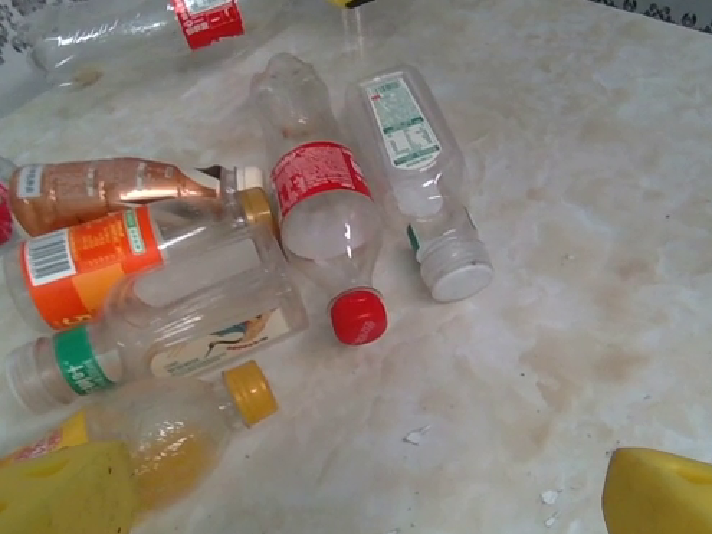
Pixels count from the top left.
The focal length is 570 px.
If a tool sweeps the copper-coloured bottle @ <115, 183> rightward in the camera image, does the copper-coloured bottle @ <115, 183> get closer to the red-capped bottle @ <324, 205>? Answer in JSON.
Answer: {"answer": "yes"}
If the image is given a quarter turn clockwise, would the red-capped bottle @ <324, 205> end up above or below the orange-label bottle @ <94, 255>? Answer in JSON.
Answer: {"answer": "below"}
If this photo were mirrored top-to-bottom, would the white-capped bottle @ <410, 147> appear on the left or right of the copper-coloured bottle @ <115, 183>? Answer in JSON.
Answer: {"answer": "right"}
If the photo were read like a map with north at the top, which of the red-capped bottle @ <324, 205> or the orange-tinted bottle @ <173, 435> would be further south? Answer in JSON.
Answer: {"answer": "the orange-tinted bottle"}
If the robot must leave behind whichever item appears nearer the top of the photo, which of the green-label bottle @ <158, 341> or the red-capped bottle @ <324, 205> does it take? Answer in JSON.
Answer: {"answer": "the green-label bottle"}
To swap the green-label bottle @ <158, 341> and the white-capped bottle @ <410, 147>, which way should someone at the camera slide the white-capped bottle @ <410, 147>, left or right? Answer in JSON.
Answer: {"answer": "left"}
